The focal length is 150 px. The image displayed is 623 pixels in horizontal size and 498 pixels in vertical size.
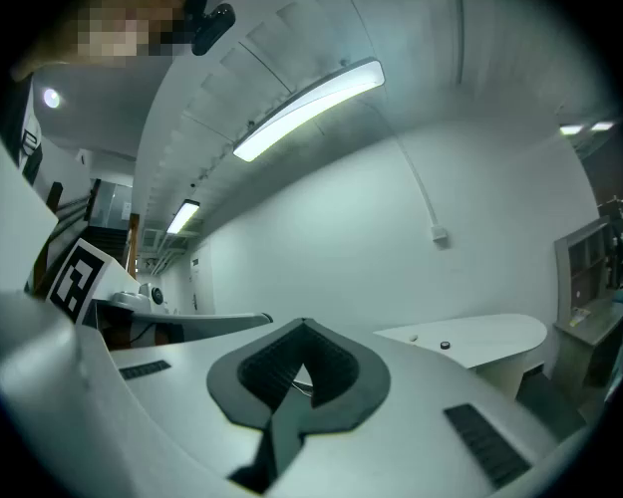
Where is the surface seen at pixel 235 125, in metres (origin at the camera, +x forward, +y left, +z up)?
(1.056, 0.693, 1.139)

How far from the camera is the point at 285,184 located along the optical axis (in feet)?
4.988

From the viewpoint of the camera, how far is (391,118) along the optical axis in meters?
0.994

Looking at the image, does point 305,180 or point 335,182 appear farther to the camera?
point 305,180

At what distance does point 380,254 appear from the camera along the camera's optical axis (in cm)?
102.8

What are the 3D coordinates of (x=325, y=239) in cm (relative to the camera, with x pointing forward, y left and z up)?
(124.9, -11.7, 8.0)

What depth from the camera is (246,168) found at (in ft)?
5.337

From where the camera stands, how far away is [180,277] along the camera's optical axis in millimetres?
3097

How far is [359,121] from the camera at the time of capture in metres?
1.141

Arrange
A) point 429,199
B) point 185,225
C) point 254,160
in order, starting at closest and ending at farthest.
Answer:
point 429,199 → point 254,160 → point 185,225

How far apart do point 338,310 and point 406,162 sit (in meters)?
1.272

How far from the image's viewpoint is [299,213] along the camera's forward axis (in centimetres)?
139.8

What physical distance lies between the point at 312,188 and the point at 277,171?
580 mm

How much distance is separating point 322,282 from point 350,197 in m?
0.735

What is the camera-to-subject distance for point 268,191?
1.644 meters

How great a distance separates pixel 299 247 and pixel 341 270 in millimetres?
443

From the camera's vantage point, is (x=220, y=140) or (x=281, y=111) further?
(x=220, y=140)

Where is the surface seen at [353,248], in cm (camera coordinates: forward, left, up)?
(113.0, -32.1, 0.4)

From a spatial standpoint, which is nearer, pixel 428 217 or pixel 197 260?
pixel 428 217

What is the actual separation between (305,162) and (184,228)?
2657 millimetres

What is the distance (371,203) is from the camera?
3.544 feet

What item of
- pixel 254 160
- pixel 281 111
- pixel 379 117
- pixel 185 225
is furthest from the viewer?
pixel 185 225

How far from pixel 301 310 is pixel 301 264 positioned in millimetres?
422
